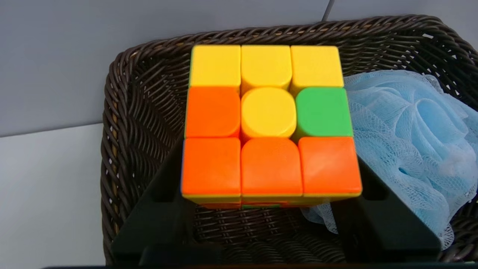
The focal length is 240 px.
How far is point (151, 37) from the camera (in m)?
0.19
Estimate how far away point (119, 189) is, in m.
0.14
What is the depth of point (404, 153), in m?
0.14
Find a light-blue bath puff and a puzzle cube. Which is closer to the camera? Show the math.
Light-blue bath puff: at (410, 127), depth ≈ 14.7 cm
Puzzle cube: at (269, 123), depth ≈ 8.3 cm
Compare the depths: 8.3 < 14.7
Answer: puzzle cube
